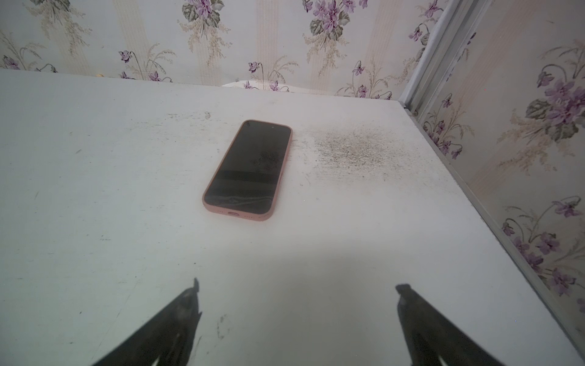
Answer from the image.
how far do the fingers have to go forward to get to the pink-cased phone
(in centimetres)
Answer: The axial distance from the jaws to the pink-cased phone is 11.4 centimetres.
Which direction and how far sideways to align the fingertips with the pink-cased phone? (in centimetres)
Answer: The off-center distance of the pink-cased phone from the gripper centerline is 6.6 centimetres to the left.
